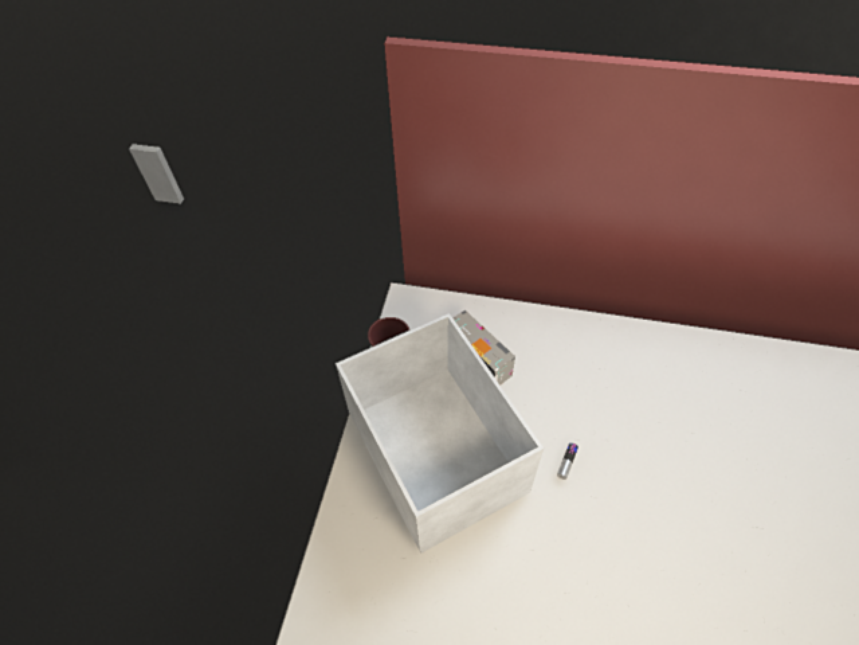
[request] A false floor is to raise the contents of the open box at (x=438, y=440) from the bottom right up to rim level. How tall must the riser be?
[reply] ~0.17m
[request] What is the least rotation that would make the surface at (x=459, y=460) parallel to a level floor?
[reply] ~0°
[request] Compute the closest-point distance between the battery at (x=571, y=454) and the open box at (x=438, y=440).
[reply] ~0.05m
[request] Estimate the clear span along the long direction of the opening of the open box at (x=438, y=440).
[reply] ~0.27m
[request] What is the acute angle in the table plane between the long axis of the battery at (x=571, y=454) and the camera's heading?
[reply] ~28°
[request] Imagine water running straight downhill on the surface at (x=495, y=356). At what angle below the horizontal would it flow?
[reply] ~0°
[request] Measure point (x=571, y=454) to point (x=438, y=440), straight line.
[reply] ~0.23m
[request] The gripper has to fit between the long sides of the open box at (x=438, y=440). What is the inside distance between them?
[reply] ~0.20m
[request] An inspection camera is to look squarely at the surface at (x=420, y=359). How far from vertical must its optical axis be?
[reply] ~90°
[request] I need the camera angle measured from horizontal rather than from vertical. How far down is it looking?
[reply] ~54°
